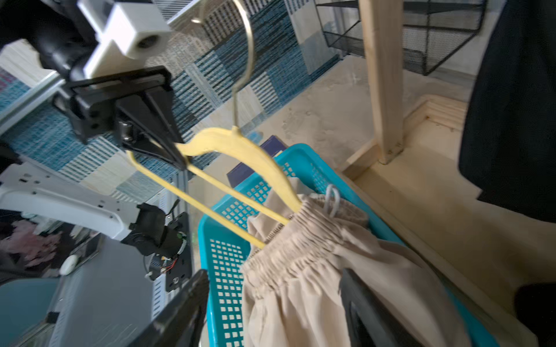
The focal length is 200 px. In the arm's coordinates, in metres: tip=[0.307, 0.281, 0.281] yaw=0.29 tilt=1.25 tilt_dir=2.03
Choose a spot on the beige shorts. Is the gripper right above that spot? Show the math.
Beige shorts: at (315, 270)
Spot straight below the gripper: (359, 336)
Error right in the image ≈ 0.001 m
Error up in the image ≈ 0.026 m
Image right, in the arm's axes = (cos(yaw), sin(yaw)) = (cos(0.29), sin(0.29)) = (0.958, 0.286)
Image up, in the arm's axes = (-sin(yaw), cos(yaw)) = (-0.286, 0.958)
Move = error right × image right + error up × image up = 0.001 × (0.958, 0.286) + 0.026 × (-0.286, 0.958) = (-0.006, 0.025) m
New position = tip + move = (0.307, 0.281) + (-0.006, 0.025) = (0.301, 0.306) m
Distance to move = √((-0.006)² + 0.025²) = 0.026 m
Lined up (within 0.02 m)? 0.026 ≥ 0.02, so no
